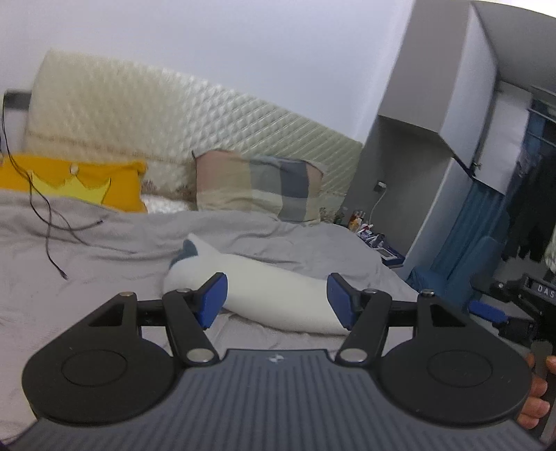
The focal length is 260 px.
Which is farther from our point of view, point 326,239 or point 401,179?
point 401,179

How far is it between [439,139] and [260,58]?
113.2 centimetres

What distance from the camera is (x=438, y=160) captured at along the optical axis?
1.499 m

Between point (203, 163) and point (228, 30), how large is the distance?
67.2 cm

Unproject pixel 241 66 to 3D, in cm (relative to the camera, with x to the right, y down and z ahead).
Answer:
(-17.3, -73.2, 108.8)

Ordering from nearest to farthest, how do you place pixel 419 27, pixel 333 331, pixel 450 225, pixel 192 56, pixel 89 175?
pixel 333 331
pixel 89 175
pixel 192 56
pixel 419 27
pixel 450 225

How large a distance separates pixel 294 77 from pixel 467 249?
6.476ft

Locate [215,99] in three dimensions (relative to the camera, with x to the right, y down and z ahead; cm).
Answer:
(-27.1, -52.8, 103.9)

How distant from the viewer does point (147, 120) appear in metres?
0.931

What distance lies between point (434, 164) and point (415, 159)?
15.9 centimetres

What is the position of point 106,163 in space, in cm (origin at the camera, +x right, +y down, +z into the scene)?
(-70.0, -22.3, 87.6)

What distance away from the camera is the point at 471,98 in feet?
4.055

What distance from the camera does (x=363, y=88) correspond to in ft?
4.917

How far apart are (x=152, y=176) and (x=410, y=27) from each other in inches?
76.17

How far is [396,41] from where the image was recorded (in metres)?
1.388

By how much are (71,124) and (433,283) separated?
2360 millimetres

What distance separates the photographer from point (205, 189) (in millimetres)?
1007

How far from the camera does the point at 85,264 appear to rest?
1.613ft

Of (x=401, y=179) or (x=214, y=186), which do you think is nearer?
(x=214, y=186)

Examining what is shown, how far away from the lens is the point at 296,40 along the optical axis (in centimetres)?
114.3

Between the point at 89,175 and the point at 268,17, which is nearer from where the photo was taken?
the point at 89,175

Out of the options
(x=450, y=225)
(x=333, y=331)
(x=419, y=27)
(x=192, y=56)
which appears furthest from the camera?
(x=450, y=225)

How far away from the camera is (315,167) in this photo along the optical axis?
135.9 cm
